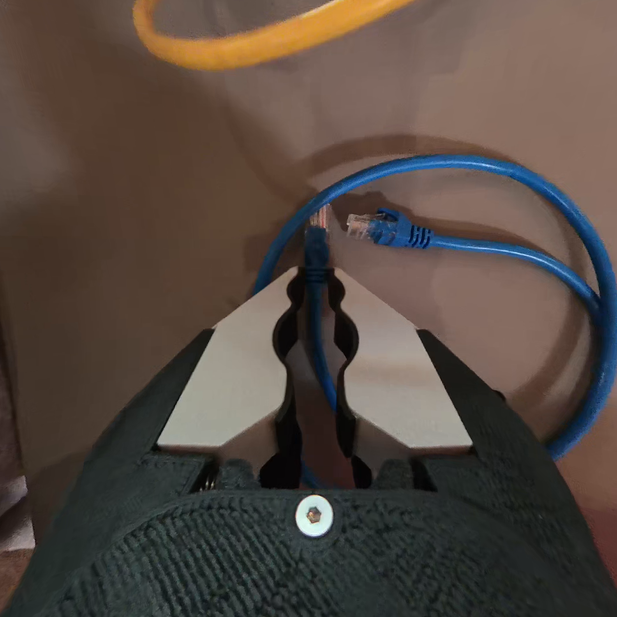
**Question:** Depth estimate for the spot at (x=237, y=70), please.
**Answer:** about 6.0 inches

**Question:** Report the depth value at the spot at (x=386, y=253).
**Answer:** about 6.1 inches

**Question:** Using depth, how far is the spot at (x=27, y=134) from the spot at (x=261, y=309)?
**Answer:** about 6.4 inches

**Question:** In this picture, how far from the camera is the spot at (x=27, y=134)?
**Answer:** about 6.3 inches

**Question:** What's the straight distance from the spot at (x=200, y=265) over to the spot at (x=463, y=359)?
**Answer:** about 5.5 inches

